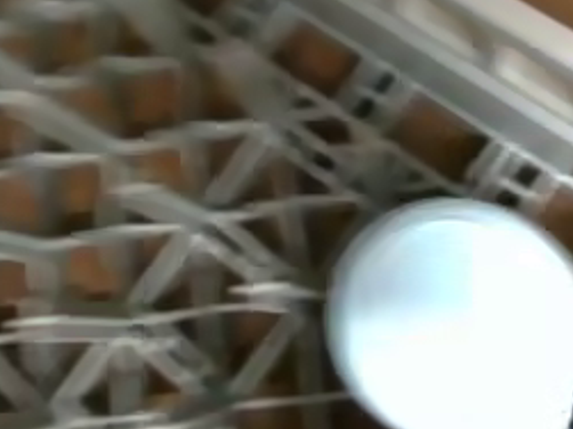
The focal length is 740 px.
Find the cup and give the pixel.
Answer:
(464, 325)

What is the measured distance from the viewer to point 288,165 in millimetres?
313

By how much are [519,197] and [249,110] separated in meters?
0.116

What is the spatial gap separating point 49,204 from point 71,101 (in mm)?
47

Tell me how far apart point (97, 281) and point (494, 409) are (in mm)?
173

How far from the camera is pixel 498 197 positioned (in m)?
0.299

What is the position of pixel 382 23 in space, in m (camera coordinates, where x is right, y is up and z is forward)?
(0.036, 0.072, 0.277)

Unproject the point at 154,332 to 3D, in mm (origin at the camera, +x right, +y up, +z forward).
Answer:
(-55, -48, 307)

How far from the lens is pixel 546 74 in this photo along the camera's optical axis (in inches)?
9.20

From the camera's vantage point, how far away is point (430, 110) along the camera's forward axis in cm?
30.8

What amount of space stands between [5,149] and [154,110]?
7.3 centimetres

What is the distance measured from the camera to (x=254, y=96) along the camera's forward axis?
0.318 metres

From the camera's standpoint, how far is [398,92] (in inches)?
12.21

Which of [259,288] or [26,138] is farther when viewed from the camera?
[26,138]

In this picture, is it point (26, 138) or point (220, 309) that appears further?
point (26, 138)

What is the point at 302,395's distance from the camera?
0.296 meters

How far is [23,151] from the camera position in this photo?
331 mm
